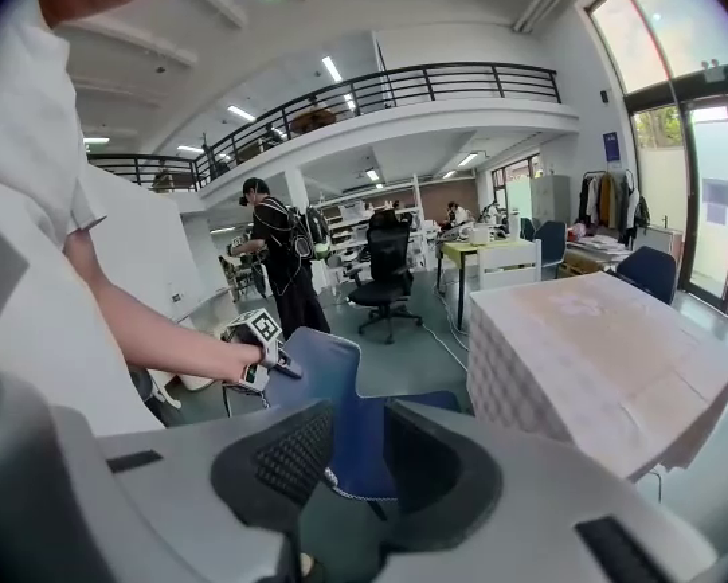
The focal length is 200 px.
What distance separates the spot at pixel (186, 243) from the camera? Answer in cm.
Approx. 213.7 cm.

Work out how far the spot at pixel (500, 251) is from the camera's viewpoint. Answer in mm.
Approx. 920 mm.

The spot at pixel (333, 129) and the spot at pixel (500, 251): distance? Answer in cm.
Approx. 336.9 cm.

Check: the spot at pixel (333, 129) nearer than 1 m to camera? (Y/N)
N.

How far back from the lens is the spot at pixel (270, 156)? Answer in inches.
Approx. 124.4 in.

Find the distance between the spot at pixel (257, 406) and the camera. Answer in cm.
Approx. 139.3 cm.

